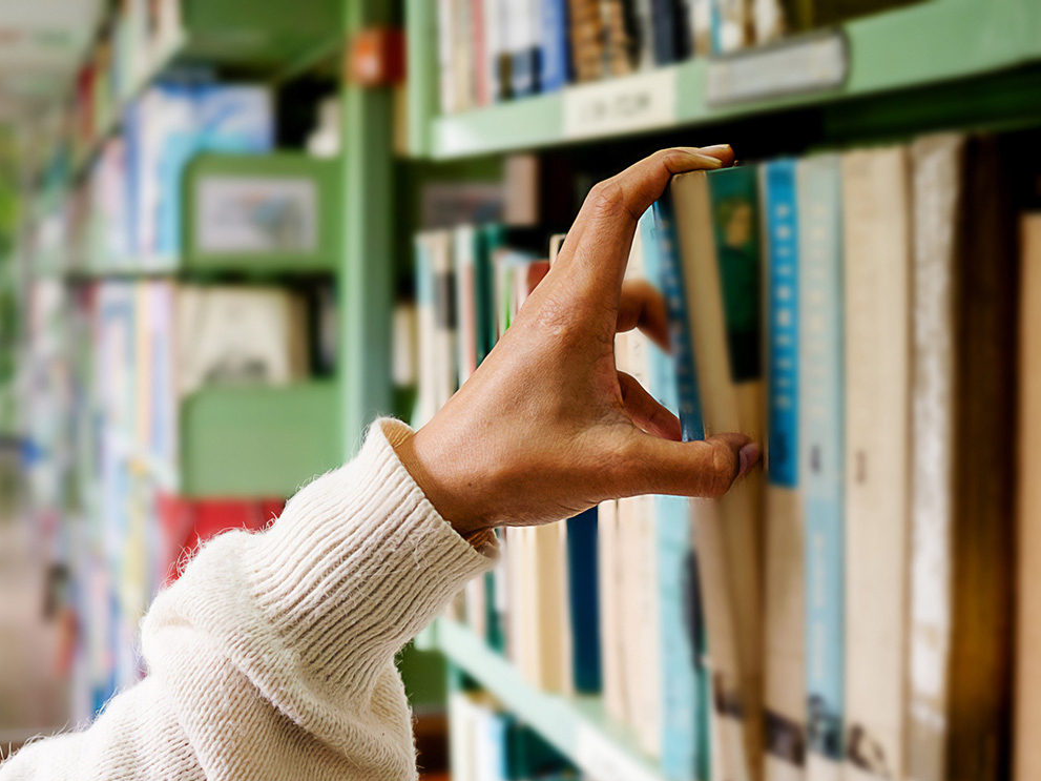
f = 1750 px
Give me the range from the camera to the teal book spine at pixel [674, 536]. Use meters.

0.697 m

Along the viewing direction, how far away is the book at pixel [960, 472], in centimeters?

58.2 cm

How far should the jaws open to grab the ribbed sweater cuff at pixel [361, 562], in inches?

3.0 in

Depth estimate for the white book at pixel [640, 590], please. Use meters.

0.738 m

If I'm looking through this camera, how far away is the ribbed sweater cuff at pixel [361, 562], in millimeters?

529 mm

